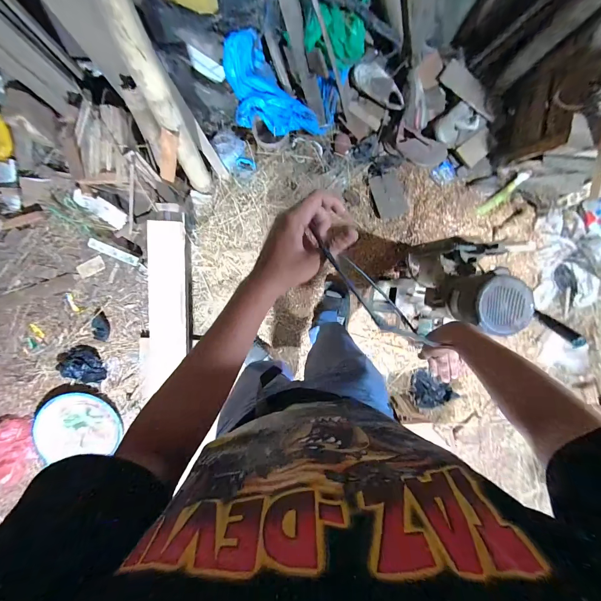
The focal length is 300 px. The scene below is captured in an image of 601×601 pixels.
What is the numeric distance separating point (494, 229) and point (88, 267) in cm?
177.8

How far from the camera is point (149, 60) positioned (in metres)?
0.773

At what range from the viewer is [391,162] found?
122.7cm

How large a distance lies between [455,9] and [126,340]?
1.856m

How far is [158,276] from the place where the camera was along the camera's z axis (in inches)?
45.50

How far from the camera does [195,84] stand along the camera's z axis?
3.737 feet

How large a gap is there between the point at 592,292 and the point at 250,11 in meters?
1.741

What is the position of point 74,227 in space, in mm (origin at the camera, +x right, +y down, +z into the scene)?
(-996, -323, 1310)

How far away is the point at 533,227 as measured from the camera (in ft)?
4.094

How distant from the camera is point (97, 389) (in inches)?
53.69

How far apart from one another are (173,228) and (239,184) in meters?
0.322

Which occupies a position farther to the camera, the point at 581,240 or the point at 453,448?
the point at 453,448

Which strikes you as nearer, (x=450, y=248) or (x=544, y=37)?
(x=450, y=248)

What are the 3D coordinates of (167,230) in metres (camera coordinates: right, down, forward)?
(-0.500, -0.262, 1.118)

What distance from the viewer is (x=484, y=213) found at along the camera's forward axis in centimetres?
124.6

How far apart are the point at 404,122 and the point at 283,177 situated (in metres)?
0.530

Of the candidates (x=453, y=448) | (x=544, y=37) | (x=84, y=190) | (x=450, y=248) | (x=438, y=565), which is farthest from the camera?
(x=453, y=448)

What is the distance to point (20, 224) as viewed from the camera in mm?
1293

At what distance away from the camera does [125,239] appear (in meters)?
1.287

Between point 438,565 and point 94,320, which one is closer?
point 438,565

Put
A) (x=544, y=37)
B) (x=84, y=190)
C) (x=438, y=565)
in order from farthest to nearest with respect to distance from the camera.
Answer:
(x=84, y=190) → (x=544, y=37) → (x=438, y=565)

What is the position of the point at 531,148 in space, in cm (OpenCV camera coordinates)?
(87.3, -57.4, 112.2)

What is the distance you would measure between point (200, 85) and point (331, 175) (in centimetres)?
60.9
